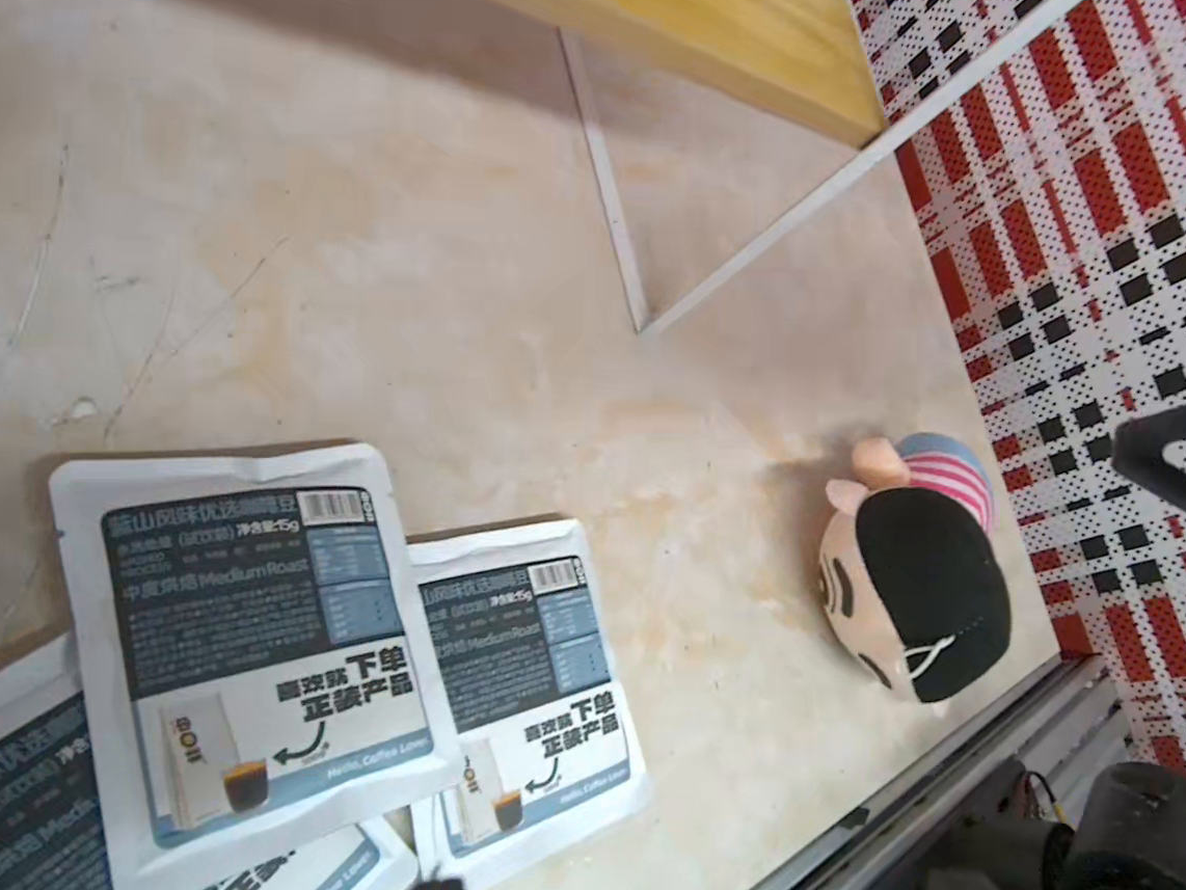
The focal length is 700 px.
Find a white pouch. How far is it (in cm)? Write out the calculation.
Position in the image: (272, 725)
Edge pixels: (228, 457), (291, 846)
Apparent span = sqrt((291 - 228)^2 + (846 - 457)^2) = 394 px
Physical span ≈ 12.1 cm
Distance = focal length * physical span / apparent span = 700 * 12.1 / 394 = 21.5 cm
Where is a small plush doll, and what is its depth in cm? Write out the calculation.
Position in the image: (916, 595)
Edge pixels: (889, 442), (933, 701)
Apparent span = sqrt((933 - 889)^2 + (701 - 442)^2) = 263 px
Physical span ≈ 14.7 cm
Distance = focal length * physical span / apparent span = 700 * 14.7 / 263 = 39.1 cm
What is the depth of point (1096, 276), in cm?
61.4
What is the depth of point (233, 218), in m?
0.270
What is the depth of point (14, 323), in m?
0.220
